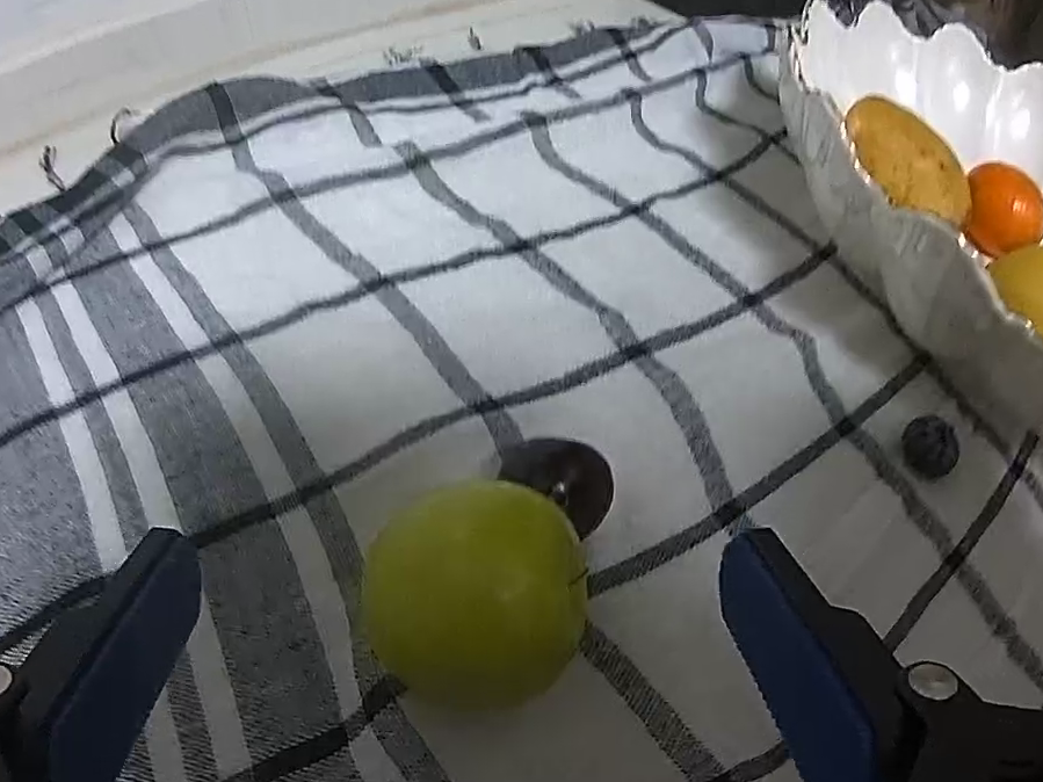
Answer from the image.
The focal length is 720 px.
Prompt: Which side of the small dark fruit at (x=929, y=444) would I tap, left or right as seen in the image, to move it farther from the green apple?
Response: left

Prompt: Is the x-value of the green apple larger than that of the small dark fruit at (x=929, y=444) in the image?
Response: no

